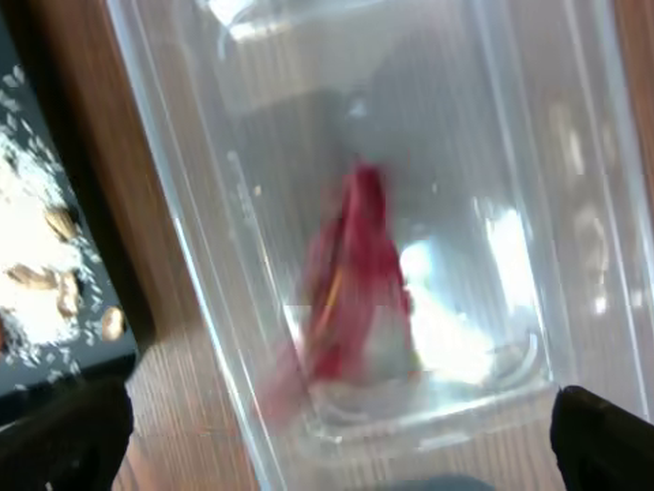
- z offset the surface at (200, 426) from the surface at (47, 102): 4.0 cm
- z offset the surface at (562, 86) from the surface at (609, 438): 19.7 cm
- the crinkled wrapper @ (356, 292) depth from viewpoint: 29.2 cm
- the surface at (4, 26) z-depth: 25.5 cm
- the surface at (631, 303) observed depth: 28.8 cm
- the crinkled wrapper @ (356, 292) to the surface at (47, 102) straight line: 22.0 cm
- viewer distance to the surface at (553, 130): 27.5 cm
